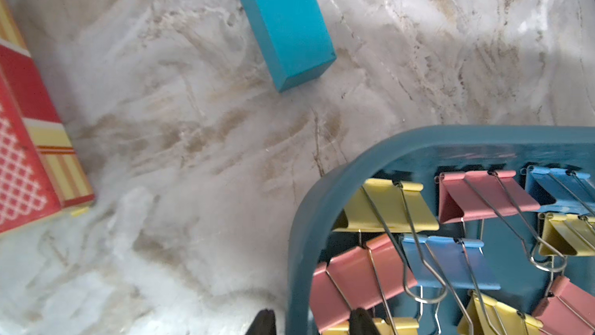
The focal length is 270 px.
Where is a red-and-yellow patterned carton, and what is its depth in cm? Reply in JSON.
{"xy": [11, 174], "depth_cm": 9.0}
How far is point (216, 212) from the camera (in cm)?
12.7
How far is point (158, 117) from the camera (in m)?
0.119
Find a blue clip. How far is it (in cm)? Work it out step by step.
Position in the image: (545, 190)
Opposite edges: (568, 213), (571, 174)
Apparent span = √((571 - 568)² + (213 - 174)²) = 39 px
True span ≈ 2.5 cm
Distance from the camera = focal length · true span / apparent span = 270 · 2.5 / 39 = 17.3 cm
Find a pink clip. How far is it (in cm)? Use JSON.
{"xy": [461, 203], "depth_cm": 14.1}
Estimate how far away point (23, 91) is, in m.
0.096
